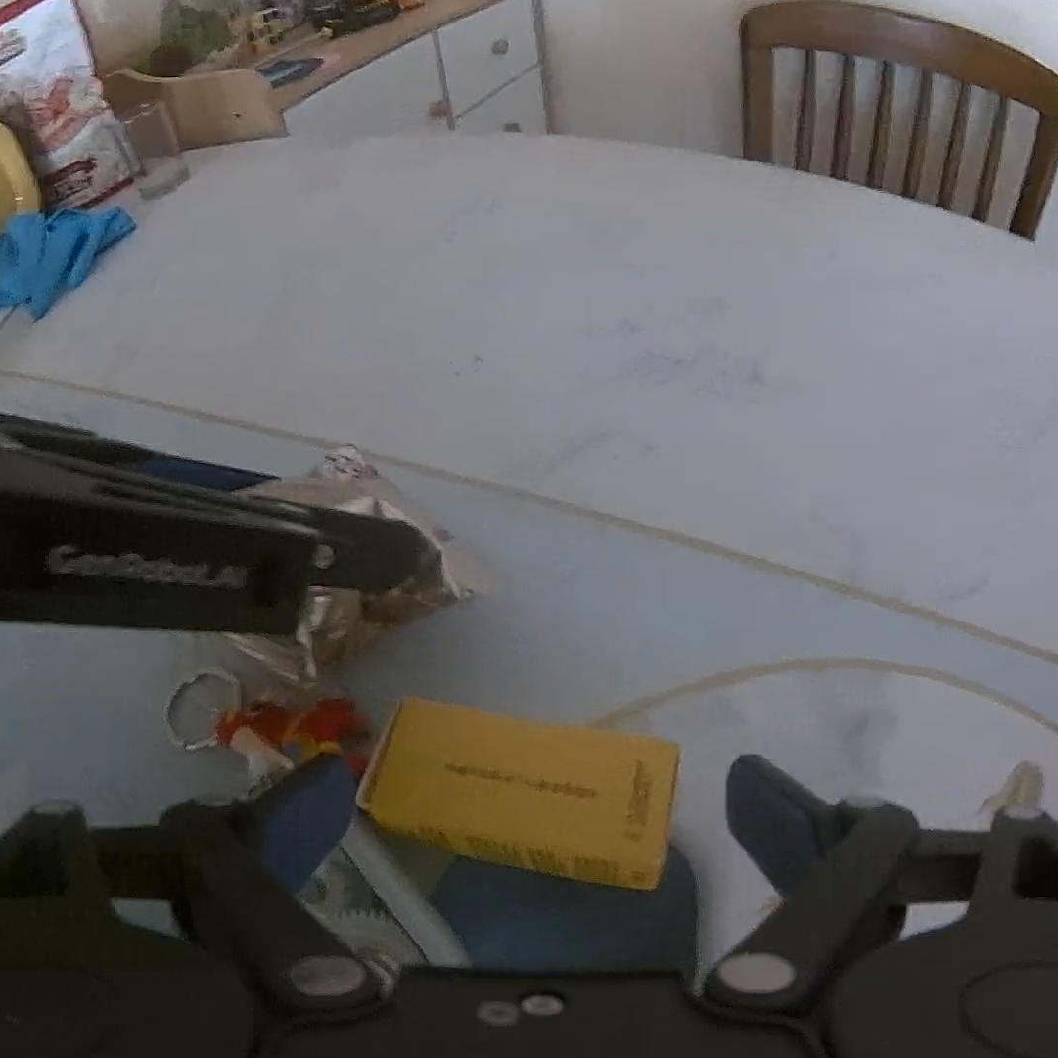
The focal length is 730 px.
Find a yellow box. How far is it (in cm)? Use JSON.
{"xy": [578, 805], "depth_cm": 14.3}
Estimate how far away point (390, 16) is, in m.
0.683
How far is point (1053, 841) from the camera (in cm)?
7.2
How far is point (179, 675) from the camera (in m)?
0.228
